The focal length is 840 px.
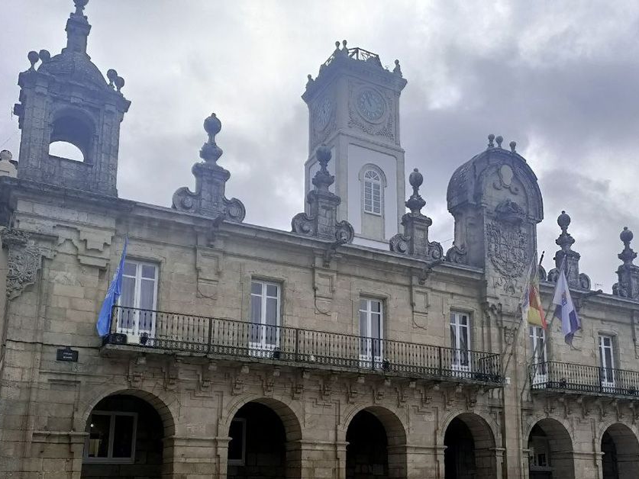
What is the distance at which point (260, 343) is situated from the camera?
64.2ft

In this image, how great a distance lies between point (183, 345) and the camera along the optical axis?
60.3 feet

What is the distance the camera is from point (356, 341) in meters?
20.9

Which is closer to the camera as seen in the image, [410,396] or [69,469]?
[69,469]

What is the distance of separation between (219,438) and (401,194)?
1450cm

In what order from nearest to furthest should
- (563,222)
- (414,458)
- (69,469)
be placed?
(69,469) → (414,458) → (563,222)

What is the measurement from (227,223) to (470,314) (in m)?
7.72

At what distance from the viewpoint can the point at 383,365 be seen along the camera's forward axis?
2070 cm

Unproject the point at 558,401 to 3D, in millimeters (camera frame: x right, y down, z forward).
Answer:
(6777, 4603, 23467)

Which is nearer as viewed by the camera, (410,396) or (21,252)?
(21,252)

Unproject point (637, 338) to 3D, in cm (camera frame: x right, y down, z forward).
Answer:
(1017, 316, 2634)

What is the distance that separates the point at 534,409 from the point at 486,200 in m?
6.12

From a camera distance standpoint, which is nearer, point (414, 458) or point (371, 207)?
point (414, 458)

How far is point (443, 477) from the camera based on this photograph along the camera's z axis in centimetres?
2101

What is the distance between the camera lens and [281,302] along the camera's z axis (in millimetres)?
20402

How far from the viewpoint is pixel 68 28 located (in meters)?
20.0

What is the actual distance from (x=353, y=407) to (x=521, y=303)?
5693mm

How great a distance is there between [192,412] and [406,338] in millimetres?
6272

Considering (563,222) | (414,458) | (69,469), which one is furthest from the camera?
(563,222)

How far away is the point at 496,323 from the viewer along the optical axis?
23309mm

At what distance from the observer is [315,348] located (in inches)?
795

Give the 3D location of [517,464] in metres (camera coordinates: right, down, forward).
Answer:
(5.33, 6.03, 22.25)

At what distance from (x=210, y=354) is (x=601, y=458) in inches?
497
